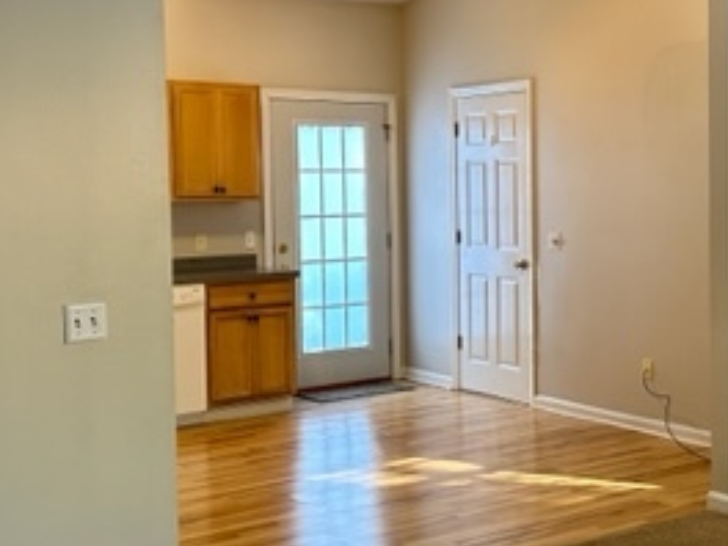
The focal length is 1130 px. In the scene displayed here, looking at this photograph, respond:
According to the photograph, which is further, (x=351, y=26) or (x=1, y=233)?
(x=351, y=26)

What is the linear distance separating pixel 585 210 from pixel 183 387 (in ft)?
9.03

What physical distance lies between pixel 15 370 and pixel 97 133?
2.34 feet

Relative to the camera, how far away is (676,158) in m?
6.19

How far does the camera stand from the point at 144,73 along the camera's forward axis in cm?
352

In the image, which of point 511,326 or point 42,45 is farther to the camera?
point 511,326

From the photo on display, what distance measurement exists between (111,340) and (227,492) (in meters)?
2.42

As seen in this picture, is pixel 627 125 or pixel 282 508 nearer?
pixel 282 508

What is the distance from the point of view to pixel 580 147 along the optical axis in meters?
6.95

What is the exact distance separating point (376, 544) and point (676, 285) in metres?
2.50

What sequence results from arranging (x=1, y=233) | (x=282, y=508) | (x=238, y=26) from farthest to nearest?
(x=238, y=26) → (x=282, y=508) → (x=1, y=233)

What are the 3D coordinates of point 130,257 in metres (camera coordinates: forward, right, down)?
(3.55, -0.68, -0.05)

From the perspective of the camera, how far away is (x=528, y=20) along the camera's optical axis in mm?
7326

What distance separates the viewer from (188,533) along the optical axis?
5.11 meters

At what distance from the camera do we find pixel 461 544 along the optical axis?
4698 mm

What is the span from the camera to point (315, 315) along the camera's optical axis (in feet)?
27.7

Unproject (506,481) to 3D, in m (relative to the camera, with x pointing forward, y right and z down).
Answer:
(5.66, 0.72, 1.05)

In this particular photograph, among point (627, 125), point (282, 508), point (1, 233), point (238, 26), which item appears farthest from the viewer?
point (238, 26)

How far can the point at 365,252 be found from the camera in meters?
8.65

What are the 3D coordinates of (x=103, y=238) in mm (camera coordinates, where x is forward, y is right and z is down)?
(3503, -746, -104)

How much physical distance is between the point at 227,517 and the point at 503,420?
232cm

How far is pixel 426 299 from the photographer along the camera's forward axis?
8.59 metres

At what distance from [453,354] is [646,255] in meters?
2.19
